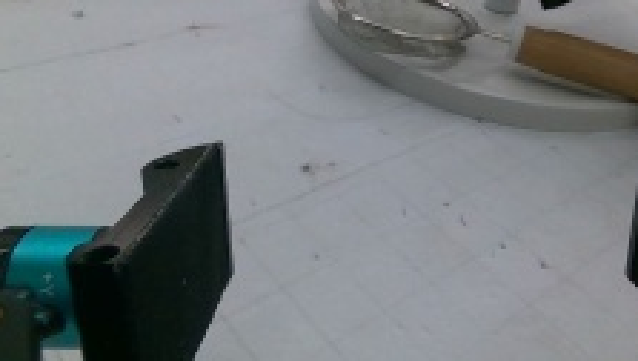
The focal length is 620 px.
Q1. What is the depth value of the point at (x=487, y=250)? I need it in inches. Number only.
A1. 8.1

Q2. Can you tell if the point at (x=138, y=153) is more than 5 inches away from the camera?
A2. yes

Q3. Give me the depth of the point at (x=276, y=273). I need it in inches. Number only.
A3. 7.5

Q4. Who's farther from the camera here, the point at (x=359, y=141) or the point at (x=522, y=279)?
A4. point at (x=359, y=141)

Q5. Taking depth into account, what's the distance between the point at (x=32, y=10) and the point at (x=522, y=279)? I need it in inches. Number only.
A5. 10.1

Q6. Is the point at (x=32, y=10) farther from the camera than the point at (x=524, y=333), or is it the other way around?
A6. point at (x=32, y=10)

Q7. What is the distance between the point at (x=524, y=333) and the point at (x=359, y=141), measured point to point? I need it in inches. Number only.
A7. 4.0

